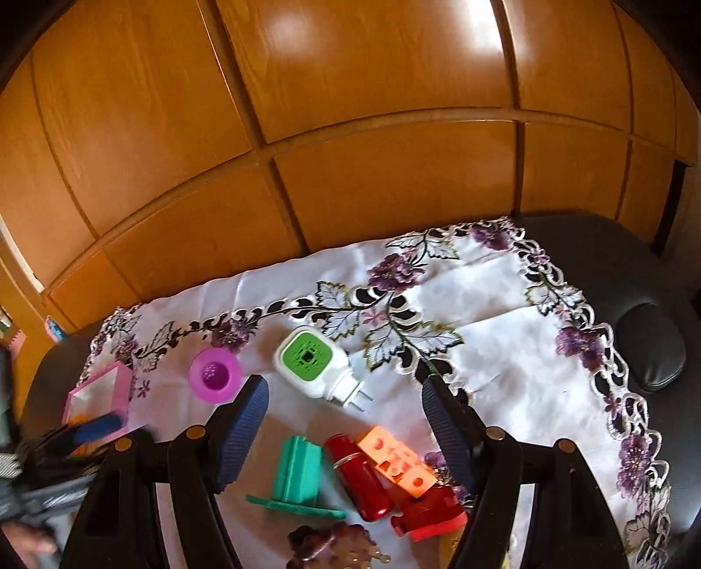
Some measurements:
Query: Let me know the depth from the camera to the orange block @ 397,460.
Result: 15.5 cm.
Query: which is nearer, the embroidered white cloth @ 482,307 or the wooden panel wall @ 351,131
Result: The embroidered white cloth.
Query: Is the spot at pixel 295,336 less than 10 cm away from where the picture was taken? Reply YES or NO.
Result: NO.
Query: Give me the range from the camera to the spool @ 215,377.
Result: 24.3 cm.
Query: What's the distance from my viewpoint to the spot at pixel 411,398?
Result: 21.2 cm.
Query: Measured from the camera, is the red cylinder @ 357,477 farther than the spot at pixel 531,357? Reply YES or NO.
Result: NO.
